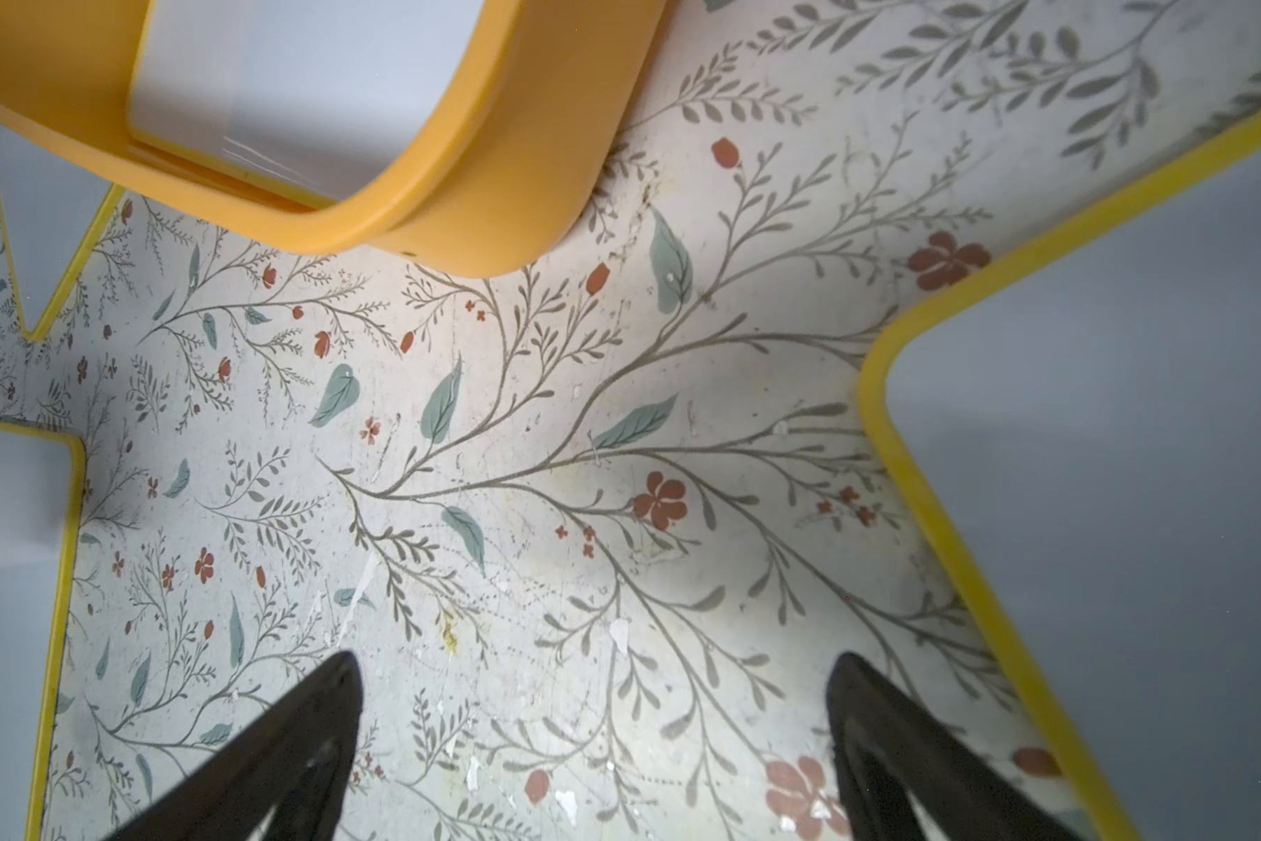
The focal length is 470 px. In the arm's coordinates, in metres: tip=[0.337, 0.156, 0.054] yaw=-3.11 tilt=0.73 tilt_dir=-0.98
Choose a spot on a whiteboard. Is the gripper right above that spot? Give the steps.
Whiteboard: at (1090, 407)
Going straight down, the gripper lands at: (669, 623)
Offset right in the picture ≈ 0.094 m
Offset up in the picture ≈ 0.053 m
Picture right, in the arm's axes = (cos(yaw), sin(yaw)) = (cos(-3.11), sin(-3.11)) = (-1.000, -0.032)
Picture up, in the arm's axes = (-sin(yaw), cos(yaw)) = (0.032, -1.000)
Move = offset right × picture right + offset up × picture up = 0.094 × (-1.000, -0.032) + 0.053 × (0.032, -1.000) = (-0.092, -0.056) m
Goal = tip + move = (0.337, 0.156) + (-0.092, -0.056) = (0.245, 0.100) m
Length of the move = √((-0.092)² + (-0.056)²) = 0.108 m
Lined up (within 0.02 m)? 0.108 ≥ 0.02, so no
